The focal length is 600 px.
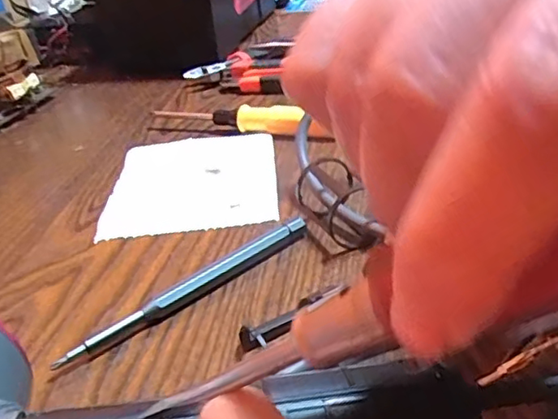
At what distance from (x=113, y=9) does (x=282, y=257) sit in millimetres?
410

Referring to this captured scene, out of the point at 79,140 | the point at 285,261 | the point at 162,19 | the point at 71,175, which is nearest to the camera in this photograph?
the point at 285,261

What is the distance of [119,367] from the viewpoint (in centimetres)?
24.9

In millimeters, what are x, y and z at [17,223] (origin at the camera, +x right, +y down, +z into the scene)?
(-157, 8, 366)

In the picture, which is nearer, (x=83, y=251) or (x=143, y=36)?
(x=83, y=251)

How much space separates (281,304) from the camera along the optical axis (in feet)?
0.90

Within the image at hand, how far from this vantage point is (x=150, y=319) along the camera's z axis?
0.883ft

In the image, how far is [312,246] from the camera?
311mm

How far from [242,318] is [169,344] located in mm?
33

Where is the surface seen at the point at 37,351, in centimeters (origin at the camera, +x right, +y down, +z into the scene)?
(-10.4, 6.1, 26.4)

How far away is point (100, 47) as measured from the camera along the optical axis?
67.5cm

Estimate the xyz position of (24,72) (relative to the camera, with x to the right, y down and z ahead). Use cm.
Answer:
(-22.4, -12.0, 53.8)

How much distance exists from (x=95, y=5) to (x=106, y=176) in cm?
27.4

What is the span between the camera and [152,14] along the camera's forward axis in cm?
60.9

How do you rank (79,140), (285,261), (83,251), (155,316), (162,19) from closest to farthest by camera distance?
1. (155,316)
2. (285,261)
3. (83,251)
4. (79,140)
5. (162,19)

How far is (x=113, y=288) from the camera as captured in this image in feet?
0.98

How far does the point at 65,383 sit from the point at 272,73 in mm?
359

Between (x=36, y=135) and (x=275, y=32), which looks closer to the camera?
(x=36, y=135)

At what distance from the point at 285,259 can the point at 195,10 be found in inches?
15.21

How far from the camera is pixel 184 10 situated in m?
0.60

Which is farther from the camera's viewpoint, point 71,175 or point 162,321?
point 71,175

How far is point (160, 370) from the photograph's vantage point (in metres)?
0.24

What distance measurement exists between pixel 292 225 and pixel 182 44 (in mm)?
403
